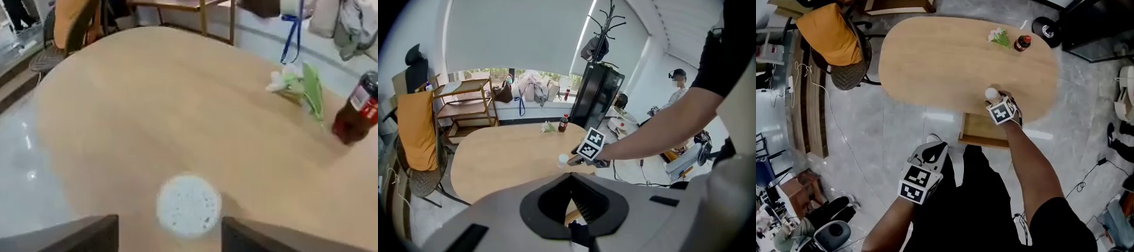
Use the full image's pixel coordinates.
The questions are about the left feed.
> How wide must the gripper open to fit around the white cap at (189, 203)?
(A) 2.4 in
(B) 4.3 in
(A) 2.4 in
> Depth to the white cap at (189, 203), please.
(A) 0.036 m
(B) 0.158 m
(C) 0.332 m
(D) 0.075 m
(B) 0.158 m
